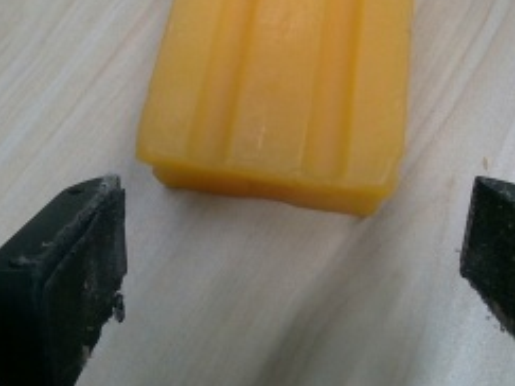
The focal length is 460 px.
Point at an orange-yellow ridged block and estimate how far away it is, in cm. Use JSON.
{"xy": [278, 102], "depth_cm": 12.6}
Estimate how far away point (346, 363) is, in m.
0.134
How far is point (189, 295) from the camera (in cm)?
14.1
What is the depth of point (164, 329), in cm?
13.9
